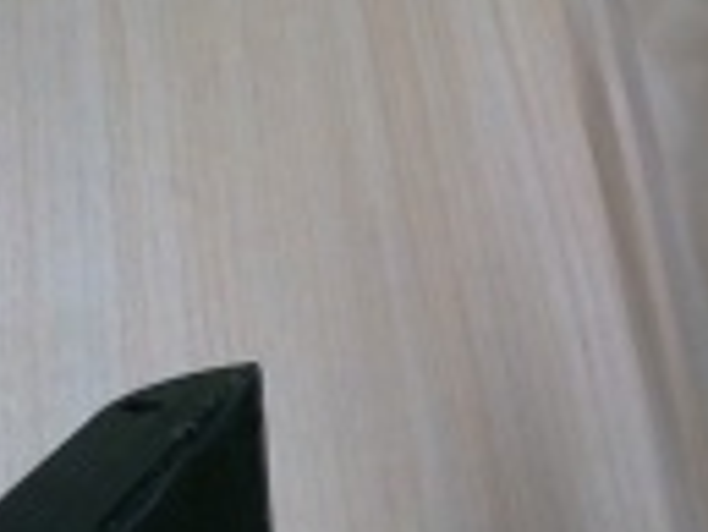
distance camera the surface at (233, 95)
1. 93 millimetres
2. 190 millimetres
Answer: 2.
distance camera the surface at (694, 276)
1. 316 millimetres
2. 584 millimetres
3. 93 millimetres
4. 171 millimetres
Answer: 4.
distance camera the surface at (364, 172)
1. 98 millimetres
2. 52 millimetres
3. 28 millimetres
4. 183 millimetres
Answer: 4.
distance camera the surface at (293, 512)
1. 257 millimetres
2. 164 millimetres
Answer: 2.
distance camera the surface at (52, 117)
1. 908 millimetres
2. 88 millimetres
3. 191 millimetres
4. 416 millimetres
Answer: 3.
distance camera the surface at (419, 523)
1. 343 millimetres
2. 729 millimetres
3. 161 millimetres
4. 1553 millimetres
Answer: 3.
